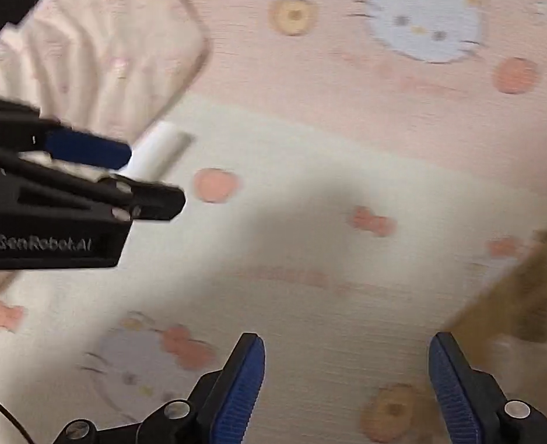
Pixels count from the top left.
(1) Checking: how far is the surface at <446, 246> from my camera right now? Answer in cm.
Solution: Approx. 43.5cm
(2) Depth to the surface at <144, 156>, please. Answer in cm.
Solution: Approx. 48.0cm
(3) How long would a straight line from the surface at <446, 246> to the surface at <117, 67> be? Answer in cm.
Solution: Approx. 53.4cm
(4) What's the z-distance of the surface at <169, 311> from the camera? Answer in cm.
Solution: Approx. 35.7cm
(5) how far is it the surface at <486, 159> to the surface at <169, 311>
Answer in cm.
Solution: Approx. 53.5cm
(6) How far apart, point to point, are the surface at <502, 58> and the surface at <540, 122>? Answer in cm.
Solution: Approx. 13.0cm
(7) How far does the camera sit from the surface at <502, 58>? Answer in cm.
Solution: Approx. 42.4cm
